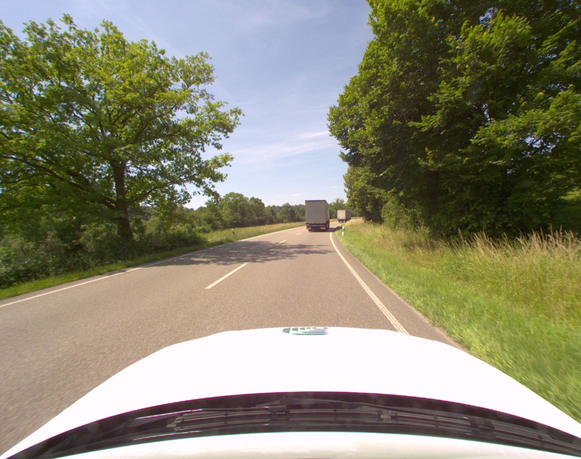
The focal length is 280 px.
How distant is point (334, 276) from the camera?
7.72 m

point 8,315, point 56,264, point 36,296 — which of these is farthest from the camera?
point 56,264

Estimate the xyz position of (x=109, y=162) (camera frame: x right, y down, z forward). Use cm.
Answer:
(-1011, -372, 1617)

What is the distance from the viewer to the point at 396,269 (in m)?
8.08

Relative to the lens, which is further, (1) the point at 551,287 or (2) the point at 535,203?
(2) the point at 535,203

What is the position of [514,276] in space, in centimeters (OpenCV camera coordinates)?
(447, 91, 549)

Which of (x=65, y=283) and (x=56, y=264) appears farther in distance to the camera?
(x=56, y=264)

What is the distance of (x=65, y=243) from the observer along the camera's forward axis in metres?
44.0

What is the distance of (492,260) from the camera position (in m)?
6.33

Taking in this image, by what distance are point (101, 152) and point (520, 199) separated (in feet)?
48.9

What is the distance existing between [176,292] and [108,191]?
959 centimetres

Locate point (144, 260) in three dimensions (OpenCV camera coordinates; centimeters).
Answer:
(-576, 122, 1150)

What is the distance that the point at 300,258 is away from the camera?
11.4 metres

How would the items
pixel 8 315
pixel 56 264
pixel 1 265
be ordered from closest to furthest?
1. pixel 8 315
2. pixel 1 265
3. pixel 56 264

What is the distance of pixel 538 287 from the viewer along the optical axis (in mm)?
5238

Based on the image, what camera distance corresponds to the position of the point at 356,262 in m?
10.00

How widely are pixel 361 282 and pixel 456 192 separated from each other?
7.47 metres

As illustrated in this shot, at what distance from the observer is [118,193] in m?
15.4

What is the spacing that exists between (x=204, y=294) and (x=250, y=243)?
14.0 metres

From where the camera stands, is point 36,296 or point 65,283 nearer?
point 36,296

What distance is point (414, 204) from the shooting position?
17.8 m

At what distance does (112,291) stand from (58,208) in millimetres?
7740

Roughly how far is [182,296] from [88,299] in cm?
186
